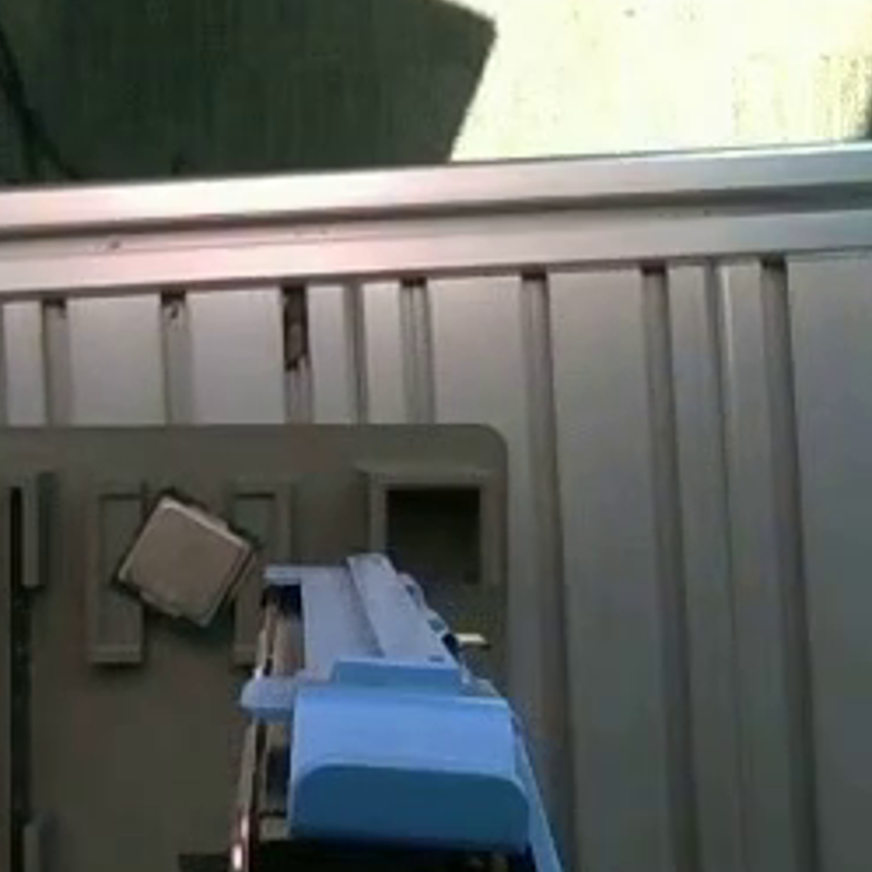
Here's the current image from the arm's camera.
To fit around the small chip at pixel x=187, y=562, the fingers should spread 35 mm.
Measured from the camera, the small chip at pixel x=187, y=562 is 437 mm away.
